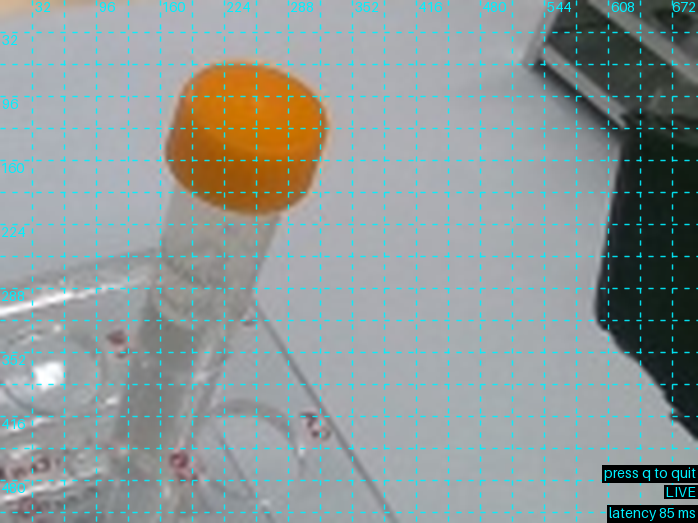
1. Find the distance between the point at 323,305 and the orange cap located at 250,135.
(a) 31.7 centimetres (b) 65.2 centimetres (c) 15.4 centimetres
(c)
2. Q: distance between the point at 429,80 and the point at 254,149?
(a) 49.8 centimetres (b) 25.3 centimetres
(b)
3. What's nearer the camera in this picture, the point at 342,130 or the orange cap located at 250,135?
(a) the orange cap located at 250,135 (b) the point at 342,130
(a)
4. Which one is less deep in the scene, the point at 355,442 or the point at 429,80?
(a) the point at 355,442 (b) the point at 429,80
(a)
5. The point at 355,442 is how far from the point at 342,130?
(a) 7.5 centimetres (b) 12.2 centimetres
(b)
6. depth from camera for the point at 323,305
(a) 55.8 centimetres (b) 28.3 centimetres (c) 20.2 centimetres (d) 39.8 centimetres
(b)
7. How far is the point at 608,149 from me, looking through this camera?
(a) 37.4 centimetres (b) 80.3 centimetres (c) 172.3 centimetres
(a)
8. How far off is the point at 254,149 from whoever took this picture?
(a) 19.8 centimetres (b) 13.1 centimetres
(b)
